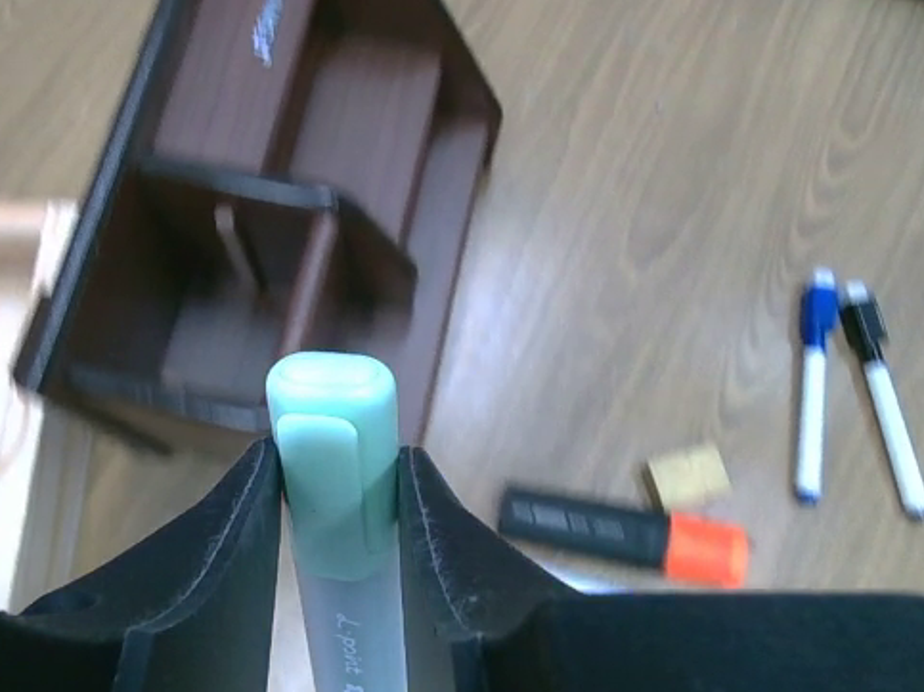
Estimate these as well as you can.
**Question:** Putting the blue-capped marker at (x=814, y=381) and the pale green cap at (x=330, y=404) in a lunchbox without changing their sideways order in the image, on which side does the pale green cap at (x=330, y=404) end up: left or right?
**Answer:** left

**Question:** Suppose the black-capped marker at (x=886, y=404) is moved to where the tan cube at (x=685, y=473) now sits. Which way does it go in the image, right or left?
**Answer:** left

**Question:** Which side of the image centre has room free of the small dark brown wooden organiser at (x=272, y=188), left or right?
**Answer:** right

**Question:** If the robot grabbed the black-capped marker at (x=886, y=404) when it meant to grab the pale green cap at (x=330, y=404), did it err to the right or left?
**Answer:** right

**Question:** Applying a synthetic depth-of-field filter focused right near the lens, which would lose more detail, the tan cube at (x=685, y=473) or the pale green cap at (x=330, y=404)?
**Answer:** the tan cube

